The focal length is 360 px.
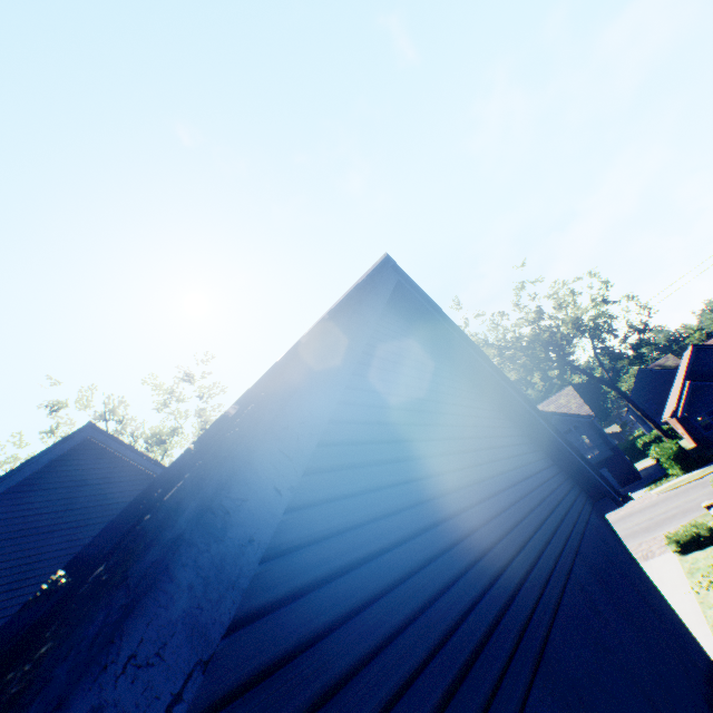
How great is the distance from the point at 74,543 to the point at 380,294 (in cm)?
1055

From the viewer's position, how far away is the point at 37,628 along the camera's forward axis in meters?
0.51

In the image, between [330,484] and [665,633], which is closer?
[330,484]

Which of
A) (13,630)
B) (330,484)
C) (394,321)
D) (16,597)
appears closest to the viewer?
(13,630)

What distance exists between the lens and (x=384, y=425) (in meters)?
2.82

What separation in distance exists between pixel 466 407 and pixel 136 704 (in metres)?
4.69

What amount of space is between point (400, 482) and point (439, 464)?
2.55 feet

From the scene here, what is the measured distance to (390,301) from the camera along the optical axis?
5.42m

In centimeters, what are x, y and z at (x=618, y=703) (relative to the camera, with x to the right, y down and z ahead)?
(197, 261, 268)

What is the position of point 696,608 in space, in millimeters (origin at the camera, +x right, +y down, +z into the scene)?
(8846, 6558, 9266)

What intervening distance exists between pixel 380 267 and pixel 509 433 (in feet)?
11.7

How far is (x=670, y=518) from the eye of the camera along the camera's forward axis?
17.7 m

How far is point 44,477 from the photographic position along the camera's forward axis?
9414 millimetres

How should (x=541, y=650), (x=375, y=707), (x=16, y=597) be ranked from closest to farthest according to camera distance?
(x=375, y=707), (x=541, y=650), (x=16, y=597)

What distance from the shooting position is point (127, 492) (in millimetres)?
10617

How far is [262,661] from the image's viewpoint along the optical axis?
115cm

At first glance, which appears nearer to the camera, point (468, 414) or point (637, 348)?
point (468, 414)

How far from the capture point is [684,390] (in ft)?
107

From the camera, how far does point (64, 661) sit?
20.2 inches

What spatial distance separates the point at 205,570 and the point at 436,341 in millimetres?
5222

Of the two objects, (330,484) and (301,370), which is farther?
(330,484)

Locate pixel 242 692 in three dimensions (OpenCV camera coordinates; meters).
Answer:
(-0.34, 1.00, 1.06)

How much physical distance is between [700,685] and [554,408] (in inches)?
1667
